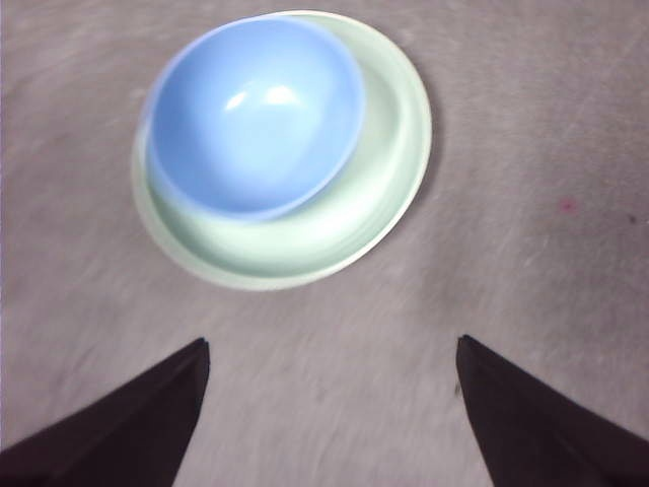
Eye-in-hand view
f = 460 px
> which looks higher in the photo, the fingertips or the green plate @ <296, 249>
In the photo, the green plate @ <296, 249> appears higher than the fingertips.
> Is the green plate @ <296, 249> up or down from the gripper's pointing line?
Move down.
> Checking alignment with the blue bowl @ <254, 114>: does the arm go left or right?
Pretty sure it's left.
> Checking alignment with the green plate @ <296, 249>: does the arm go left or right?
Pretty sure it's left.
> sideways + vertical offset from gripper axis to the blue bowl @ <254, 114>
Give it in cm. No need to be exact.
Shift 6 centimetres to the left and 4 centimetres up.
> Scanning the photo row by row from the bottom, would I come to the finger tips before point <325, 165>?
Yes.
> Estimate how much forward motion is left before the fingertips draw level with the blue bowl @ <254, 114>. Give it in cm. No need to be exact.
About 26 centimetres along the axis.
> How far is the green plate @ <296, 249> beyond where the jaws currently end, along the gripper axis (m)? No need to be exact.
Still 0.18 metres.
